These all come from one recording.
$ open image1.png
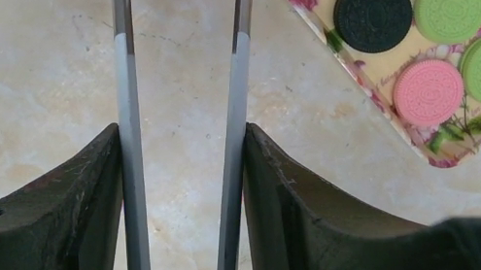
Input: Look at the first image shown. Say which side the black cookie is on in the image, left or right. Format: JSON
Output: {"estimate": "right"}
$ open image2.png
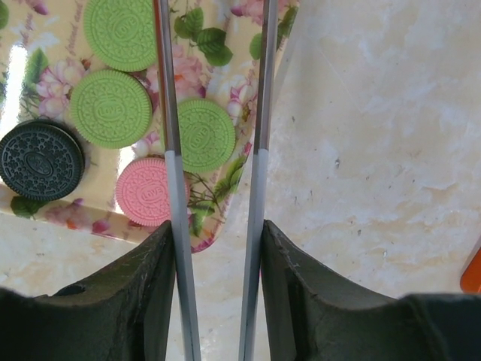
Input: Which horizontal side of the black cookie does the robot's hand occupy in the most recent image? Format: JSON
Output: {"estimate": "right"}
